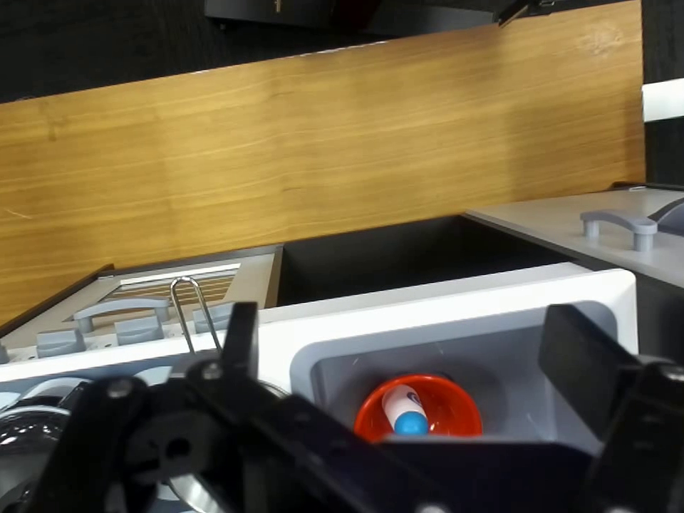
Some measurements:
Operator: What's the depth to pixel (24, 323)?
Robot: Its depth is about 56.5 cm.
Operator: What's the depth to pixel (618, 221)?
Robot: Its depth is about 47.2 cm.
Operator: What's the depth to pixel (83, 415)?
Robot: Its depth is about 9.6 cm.
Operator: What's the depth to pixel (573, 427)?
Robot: Its depth is about 49.4 cm.
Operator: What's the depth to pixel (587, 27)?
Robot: Its depth is about 86.4 cm.
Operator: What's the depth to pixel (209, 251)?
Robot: Its depth is about 88.9 cm.
